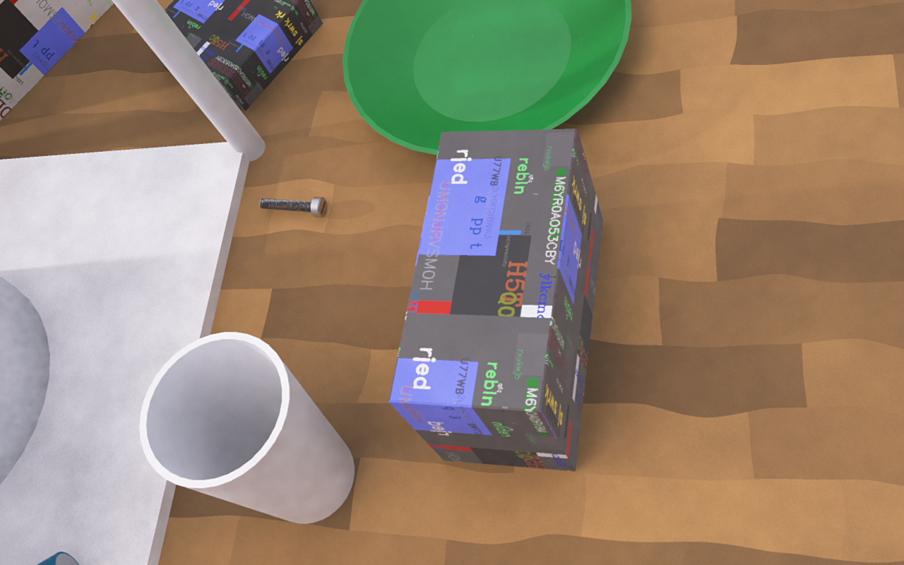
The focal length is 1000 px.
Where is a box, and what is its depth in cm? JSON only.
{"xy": [502, 300], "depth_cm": 40.8}
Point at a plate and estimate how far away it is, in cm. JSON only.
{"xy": [478, 63], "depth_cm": 57.0}
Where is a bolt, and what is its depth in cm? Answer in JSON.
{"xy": [297, 205], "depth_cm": 55.4}
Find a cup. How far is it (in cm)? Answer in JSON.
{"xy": [234, 421], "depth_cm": 46.0}
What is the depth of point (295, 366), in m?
0.52
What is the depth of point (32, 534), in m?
0.50
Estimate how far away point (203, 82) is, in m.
0.53
